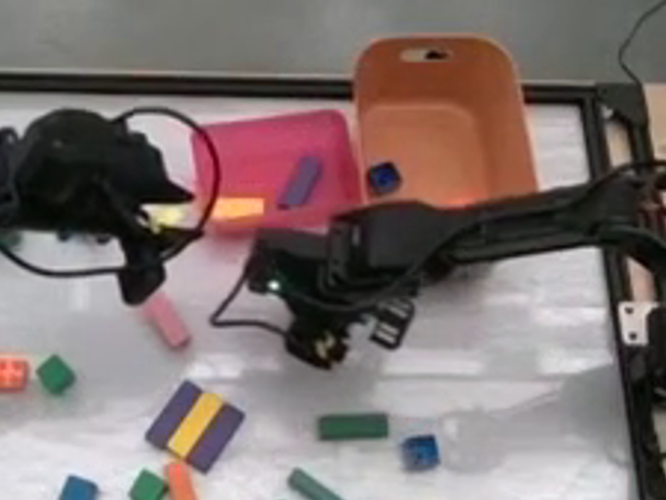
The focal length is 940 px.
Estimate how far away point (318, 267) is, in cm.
83.8
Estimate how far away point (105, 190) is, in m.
0.837
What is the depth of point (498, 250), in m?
0.754
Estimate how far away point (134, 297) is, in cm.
84.8
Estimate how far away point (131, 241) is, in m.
0.872
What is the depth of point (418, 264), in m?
0.773
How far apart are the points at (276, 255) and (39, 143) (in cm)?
22.9
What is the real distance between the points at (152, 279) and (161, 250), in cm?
3.3
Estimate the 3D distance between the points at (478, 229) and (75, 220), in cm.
34.5
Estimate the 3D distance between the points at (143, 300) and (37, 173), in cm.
16.3
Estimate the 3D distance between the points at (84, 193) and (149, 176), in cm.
6.5
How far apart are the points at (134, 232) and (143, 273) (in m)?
0.052
